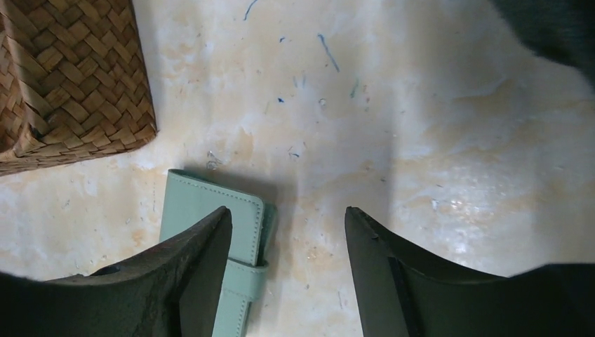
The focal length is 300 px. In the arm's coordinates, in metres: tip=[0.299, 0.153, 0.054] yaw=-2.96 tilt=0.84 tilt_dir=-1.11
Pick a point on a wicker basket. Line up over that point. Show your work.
Wicker basket: pixel (77, 115)
Going straight down, the gripper lands at: (309, 199)
Offset right in the image ≈ -0.108 m
Offset up in the image ≈ 0.047 m
Image right, in the arm's axes = (cos(yaw), sin(yaw)) = (cos(-2.96), sin(-2.96)) = (-0.984, -0.181)
Image up, in the arm's axes = (-sin(yaw), cos(yaw)) = (0.181, -0.984)
Move = offset right × image right + offset up × image up = -0.108 × (-0.984, -0.181) + 0.047 × (0.181, -0.984) = (0.115, -0.027) m
New position = tip + move = (0.299, 0.153) + (0.115, -0.027) = (0.414, 0.126) m
Length of the move = √(0.115² + (-0.027)²) = 0.118 m
Lined up before the move (within 0.02 m)? 0.118 ≥ 0.02, so no
